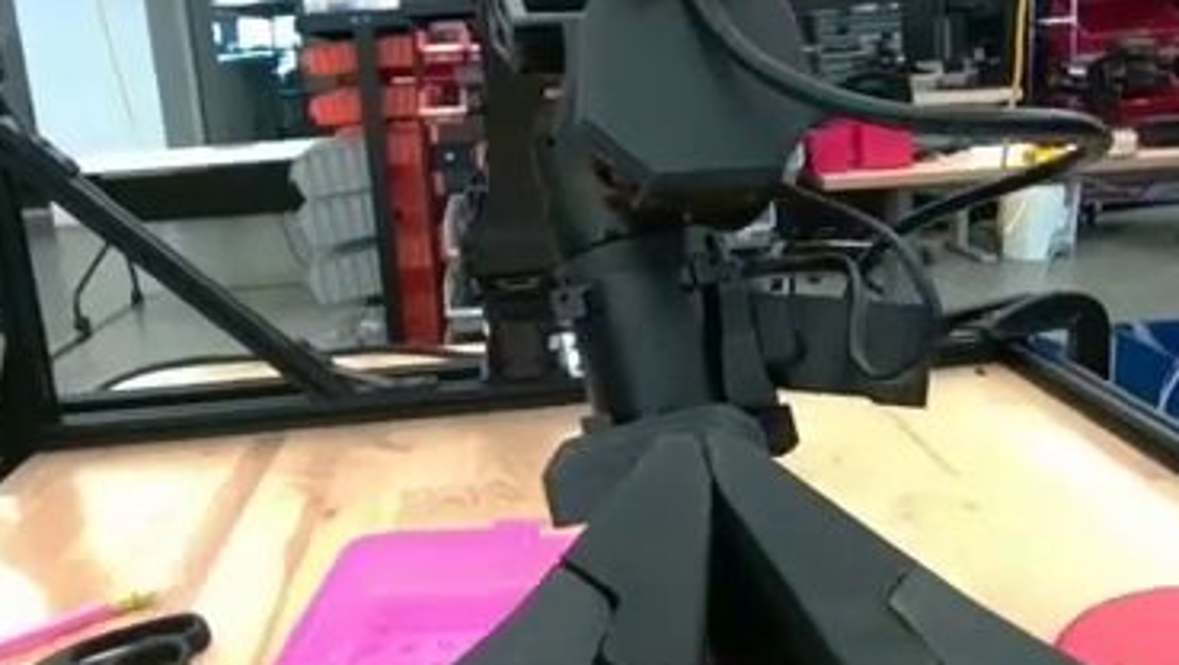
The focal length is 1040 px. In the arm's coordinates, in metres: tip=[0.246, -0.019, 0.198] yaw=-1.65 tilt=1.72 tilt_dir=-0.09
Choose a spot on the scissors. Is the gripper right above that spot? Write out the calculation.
Scissors: at (132, 657)
Where the gripper would land: below the picture
Offset right in the picture: about -0.236 m
Offset up in the picture: about 0.318 m
Picture right, in the arm's axes = (cos(yaw), sin(yaw)) = (cos(-1.65), sin(-1.65)) = (-0.079, -0.997)
Picture up, in the arm's axes = (-sin(yaw), cos(yaw)) = (0.997, -0.079)
Move = offset right * picture right + offset up * picture up = -0.236 * (-0.079, -0.997) + 0.318 * (0.997, -0.079) = (0.336, 0.210) m
Target = tip + move = (0.246, -0.019) + (0.336, 0.210) = (0.582, 0.191) m
Length of the move = sqrt(0.336^2 + 0.210^2) = 0.396 m
Lined up (within 0.02 m)? 0.396 >= 0.02, so no
